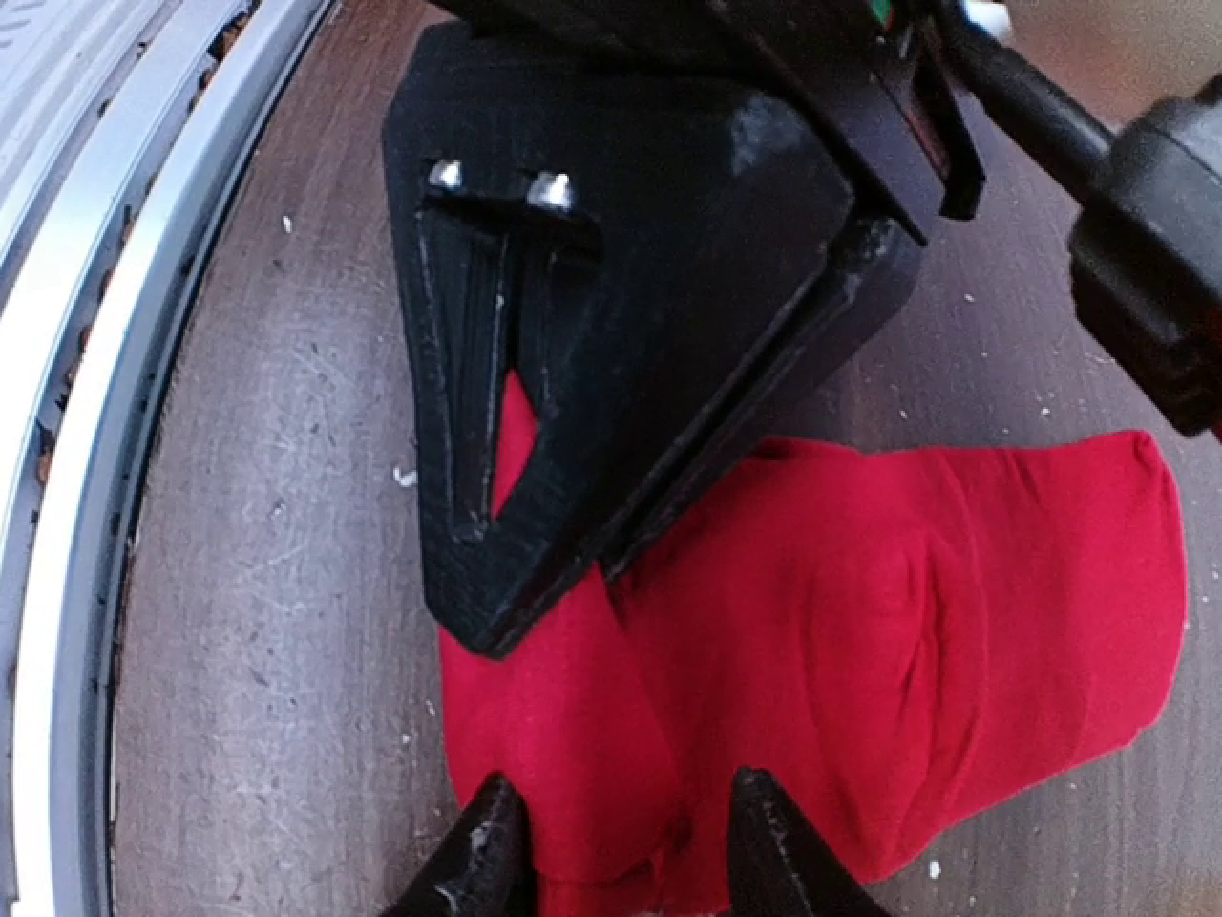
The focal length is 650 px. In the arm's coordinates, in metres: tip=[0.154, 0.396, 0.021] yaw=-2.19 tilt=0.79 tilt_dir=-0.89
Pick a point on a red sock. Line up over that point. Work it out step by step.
Red sock: pixel (923, 631)
Spot straight below the gripper: (630, 802)
Offset right in the image ≈ 0.059 m
Offset up in the image ≈ 0.025 m
Image right, in the arm's axes = (cos(yaw), sin(yaw)) = (cos(-2.19), sin(-2.19)) = (-0.580, -0.814)
Image up, in the arm's axes = (-sin(yaw), cos(yaw)) = (0.814, -0.580)
Move = offset right × image right + offset up × image up = 0.059 × (-0.580, -0.814) + 0.025 × (0.814, -0.580) = (-0.014, -0.063) m
Target = tip + move = (0.154, 0.396) + (-0.014, -0.063) = (0.140, 0.333) m
Distance to move = √((-0.014)² + (-0.063)²) = 0.065 m
Lined up to begin with (within 0.02 m)? 0.065 ≥ 0.02, so no
